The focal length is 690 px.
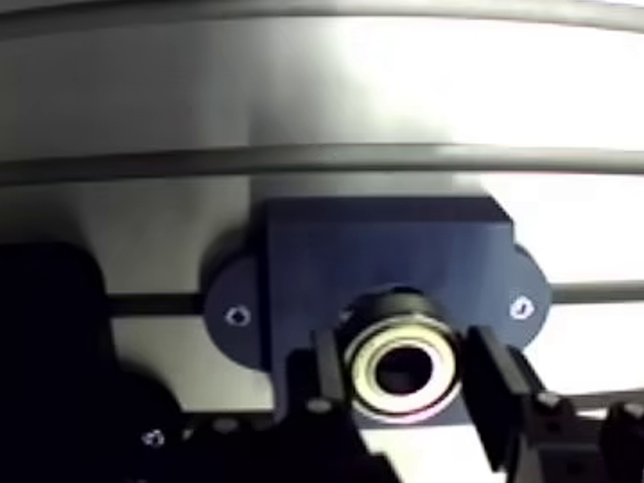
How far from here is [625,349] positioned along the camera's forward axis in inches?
9.92

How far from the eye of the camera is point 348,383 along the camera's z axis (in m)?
0.176

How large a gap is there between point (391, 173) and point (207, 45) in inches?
2.78

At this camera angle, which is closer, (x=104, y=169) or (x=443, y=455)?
(x=104, y=169)

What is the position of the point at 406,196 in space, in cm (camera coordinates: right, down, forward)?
(2.7, -1.4, 22.1)

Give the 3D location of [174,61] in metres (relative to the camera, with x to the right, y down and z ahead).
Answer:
(-0.044, -0.055, 0.202)

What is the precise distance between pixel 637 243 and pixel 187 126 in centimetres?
16.3

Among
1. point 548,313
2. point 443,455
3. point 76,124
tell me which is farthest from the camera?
point 443,455

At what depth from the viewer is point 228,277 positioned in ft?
0.725

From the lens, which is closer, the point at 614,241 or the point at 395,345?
the point at 395,345

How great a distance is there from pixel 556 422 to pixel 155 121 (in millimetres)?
147

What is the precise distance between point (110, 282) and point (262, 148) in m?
0.070

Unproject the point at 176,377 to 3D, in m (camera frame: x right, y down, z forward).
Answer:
(-0.053, 0.050, 0.245)

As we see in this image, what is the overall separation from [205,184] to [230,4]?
58 mm

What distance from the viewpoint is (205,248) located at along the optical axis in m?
0.227

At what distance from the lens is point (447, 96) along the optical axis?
0.211 metres

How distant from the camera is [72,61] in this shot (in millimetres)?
200

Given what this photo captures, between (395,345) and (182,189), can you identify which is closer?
(395,345)

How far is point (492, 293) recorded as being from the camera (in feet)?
0.691

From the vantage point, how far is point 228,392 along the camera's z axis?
0.815 ft

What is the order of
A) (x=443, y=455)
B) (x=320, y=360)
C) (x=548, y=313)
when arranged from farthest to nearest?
(x=443, y=455) > (x=548, y=313) > (x=320, y=360)

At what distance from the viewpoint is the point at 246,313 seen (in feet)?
0.741

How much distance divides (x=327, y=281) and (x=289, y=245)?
16mm
